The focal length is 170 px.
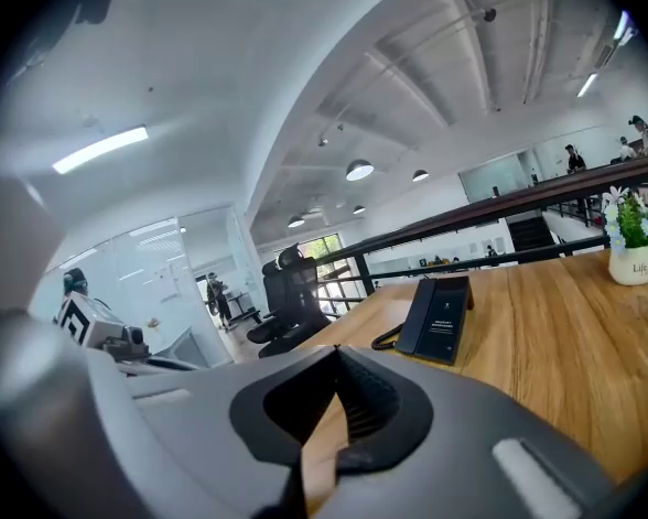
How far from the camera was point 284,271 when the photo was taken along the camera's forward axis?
1501 mm

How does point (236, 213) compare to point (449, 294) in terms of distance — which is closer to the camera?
point (449, 294)

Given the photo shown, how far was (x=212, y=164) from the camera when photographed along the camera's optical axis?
8.251 feet

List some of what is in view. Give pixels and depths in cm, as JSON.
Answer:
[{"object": "telephone", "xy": [441, 317], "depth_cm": 27.0}]

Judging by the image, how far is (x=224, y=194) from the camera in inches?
103.54

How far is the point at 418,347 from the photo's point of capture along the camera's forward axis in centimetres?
26.3

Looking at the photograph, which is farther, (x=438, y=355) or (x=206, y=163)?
(x=206, y=163)

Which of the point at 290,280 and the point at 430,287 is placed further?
the point at 290,280

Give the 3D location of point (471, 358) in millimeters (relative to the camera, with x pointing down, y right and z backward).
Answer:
(171, 253, -195)

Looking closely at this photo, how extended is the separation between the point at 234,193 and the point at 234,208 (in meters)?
0.30

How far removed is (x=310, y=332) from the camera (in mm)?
998

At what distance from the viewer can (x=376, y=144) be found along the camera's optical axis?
13.279ft

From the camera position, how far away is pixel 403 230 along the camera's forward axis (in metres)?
0.78

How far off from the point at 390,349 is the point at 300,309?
1.18m

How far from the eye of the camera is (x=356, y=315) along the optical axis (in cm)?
58.2

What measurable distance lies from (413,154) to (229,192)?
19.318ft

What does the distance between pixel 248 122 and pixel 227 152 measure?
1.16 metres

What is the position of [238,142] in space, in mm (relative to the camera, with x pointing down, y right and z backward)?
(-1908, -1416, -2274)
